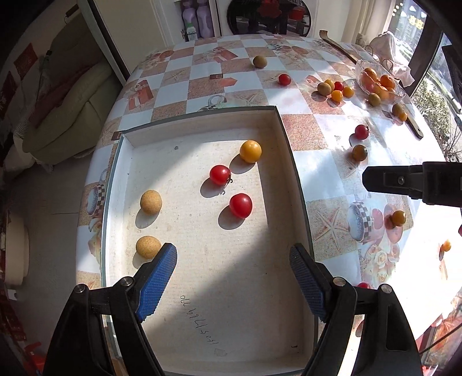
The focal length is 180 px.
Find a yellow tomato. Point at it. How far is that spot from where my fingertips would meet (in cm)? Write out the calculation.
Where the fingertips would meet: at (232, 244), depth ≈ 13.1 cm
Yellow tomato: at (251, 149), depth ≈ 18.8 cm
Ahead = object depth − fingertip depth = 18.8 − 13.1 = 5.7 cm
Right of the fingertips ≈ 2.0 cm
Down from the fingertips ≈ -8.7 cm
Straight-line distance = √(ahead² + right² + down²) = √(5.7² + 2.0² + (-8.7)²) = 10.6 cm
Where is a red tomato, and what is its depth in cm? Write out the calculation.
Position in the image: (239, 202)
Edge pixels: (236, 194), (245, 217)
Apparent size = √((245 − 236)² + (217 − 194)²) = 25 px
Actual size ≈ 2.4 cm
Distance from the camera = focal length × actual size / apparent size = 180 × 2.4 / 25 = 17.3 cm
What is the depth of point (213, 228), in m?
0.18
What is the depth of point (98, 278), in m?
0.17
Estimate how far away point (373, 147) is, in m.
0.20
